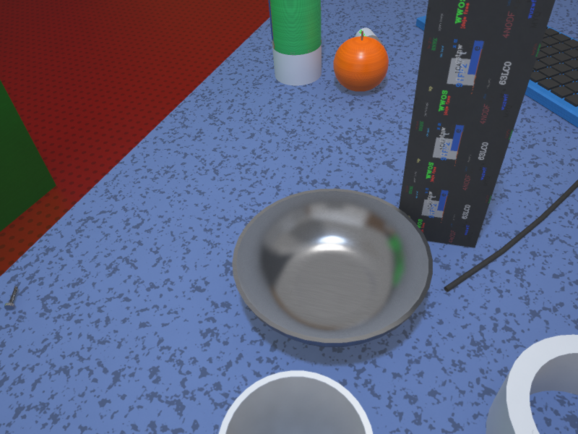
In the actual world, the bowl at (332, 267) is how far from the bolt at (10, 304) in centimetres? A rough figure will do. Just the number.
25
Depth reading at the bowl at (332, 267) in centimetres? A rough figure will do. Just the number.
39
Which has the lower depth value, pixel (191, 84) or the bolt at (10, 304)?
bolt at (10, 304)
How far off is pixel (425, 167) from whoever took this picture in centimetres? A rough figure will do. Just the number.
35
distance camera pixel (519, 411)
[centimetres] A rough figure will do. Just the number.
25
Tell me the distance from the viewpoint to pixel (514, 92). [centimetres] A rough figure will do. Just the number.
30
